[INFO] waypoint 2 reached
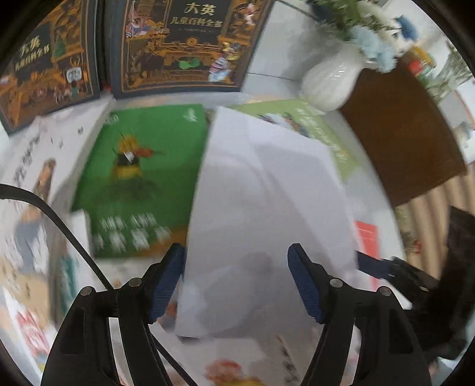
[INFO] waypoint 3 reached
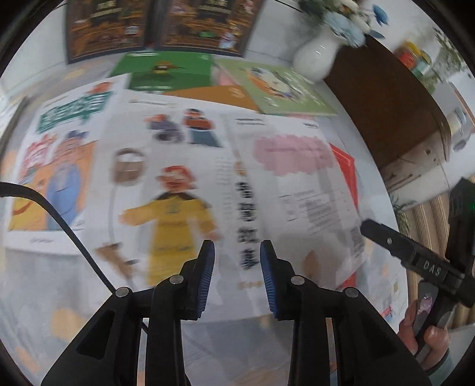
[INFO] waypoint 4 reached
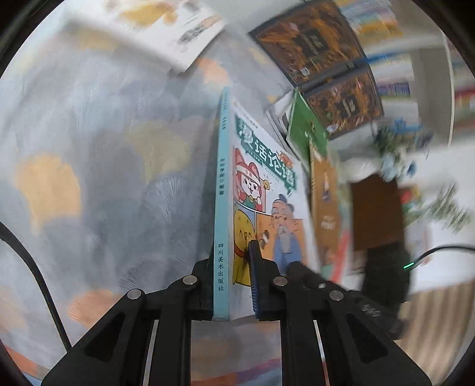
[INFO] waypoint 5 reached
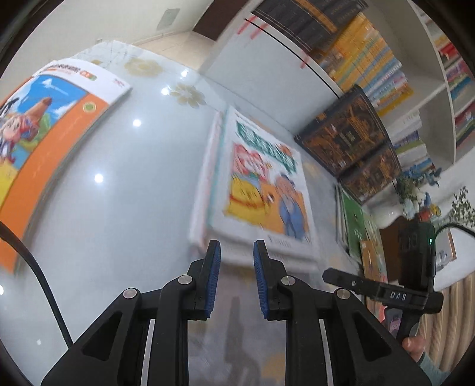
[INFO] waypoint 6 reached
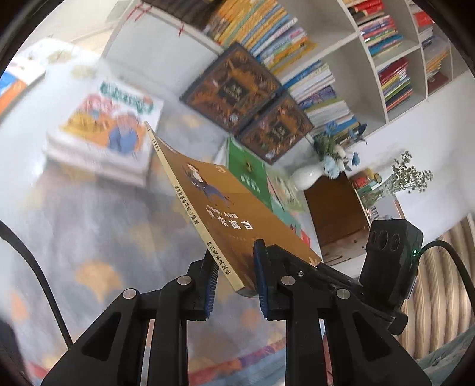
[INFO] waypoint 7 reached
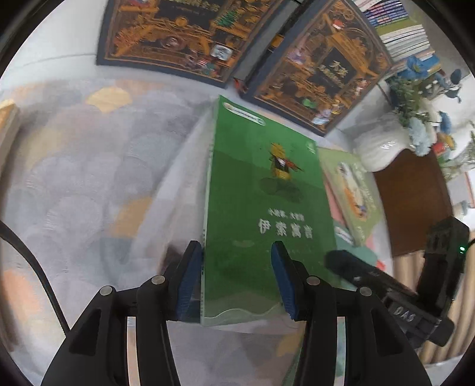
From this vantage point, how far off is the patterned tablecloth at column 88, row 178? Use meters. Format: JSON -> {"answer_m": 0.105}
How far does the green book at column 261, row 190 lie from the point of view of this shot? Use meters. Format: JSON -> {"answer_m": 0.162}
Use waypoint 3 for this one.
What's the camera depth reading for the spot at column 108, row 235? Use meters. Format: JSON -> {"answer_m": 0.117}
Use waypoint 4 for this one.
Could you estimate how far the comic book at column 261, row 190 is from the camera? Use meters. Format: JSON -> {"answer_m": 0.177}
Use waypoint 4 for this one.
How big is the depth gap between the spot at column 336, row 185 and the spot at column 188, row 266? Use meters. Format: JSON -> {"answer_m": 0.288}
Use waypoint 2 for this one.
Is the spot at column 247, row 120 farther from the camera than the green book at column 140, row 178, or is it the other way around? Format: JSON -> {"answer": "spot at column 247, row 120"}
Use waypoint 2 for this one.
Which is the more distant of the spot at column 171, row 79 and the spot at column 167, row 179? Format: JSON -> {"answer": "spot at column 171, row 79"}
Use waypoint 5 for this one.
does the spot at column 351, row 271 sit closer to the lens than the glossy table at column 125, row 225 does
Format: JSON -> {"answer": false}
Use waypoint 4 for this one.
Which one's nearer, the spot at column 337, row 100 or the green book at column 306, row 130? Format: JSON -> {"answer": "green book at column 306, row 130"}
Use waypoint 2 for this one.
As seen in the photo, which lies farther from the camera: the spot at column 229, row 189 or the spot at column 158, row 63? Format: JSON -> {"answer": "spot at column 158, row 63"}
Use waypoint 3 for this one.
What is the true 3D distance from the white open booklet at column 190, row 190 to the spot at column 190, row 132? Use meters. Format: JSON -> {"answer_m": 0.064}
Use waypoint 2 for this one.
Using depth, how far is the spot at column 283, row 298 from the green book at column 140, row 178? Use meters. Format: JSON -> {"answer_m": 0.138}
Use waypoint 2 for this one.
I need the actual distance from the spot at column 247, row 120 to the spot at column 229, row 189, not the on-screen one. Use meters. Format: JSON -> {"answer_m": 0.088}
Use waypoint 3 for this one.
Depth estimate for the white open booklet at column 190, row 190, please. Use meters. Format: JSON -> {"answer_m": 0.156}
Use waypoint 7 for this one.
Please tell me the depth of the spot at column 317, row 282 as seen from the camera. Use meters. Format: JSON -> {"answer_m": 0.071}
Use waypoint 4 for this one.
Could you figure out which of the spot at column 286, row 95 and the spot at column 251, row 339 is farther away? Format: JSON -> {"answer": "spot at column 286, row 95"}
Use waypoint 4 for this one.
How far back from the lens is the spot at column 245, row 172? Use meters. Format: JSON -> {"answer_m": 0.163}
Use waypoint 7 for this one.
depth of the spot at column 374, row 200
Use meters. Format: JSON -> {"answer_m": 0.348}
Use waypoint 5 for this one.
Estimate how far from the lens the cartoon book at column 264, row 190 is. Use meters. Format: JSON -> {"answer_m": 0.213}
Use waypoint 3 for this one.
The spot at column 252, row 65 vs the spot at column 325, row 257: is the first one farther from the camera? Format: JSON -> {"answer": true}
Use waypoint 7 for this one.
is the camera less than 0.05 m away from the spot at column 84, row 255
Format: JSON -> {"answer": false}
